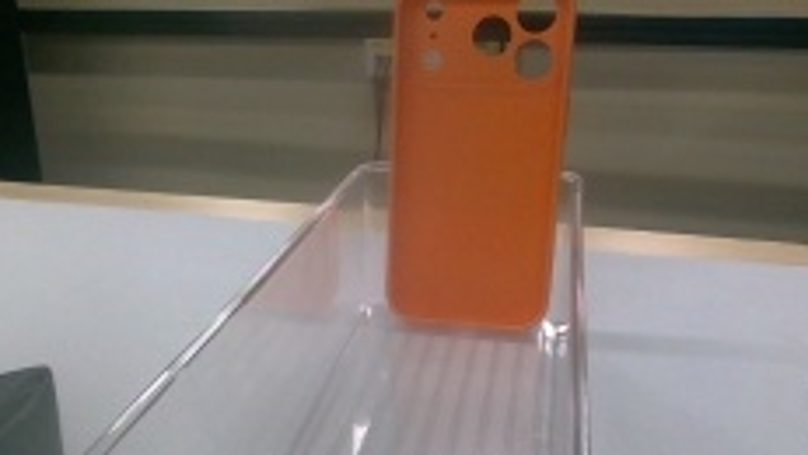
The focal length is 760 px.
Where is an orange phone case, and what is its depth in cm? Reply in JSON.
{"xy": [484, 43], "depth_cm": 32.2}
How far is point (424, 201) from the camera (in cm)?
34.3
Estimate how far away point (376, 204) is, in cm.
35.3
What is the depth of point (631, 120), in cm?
144.5
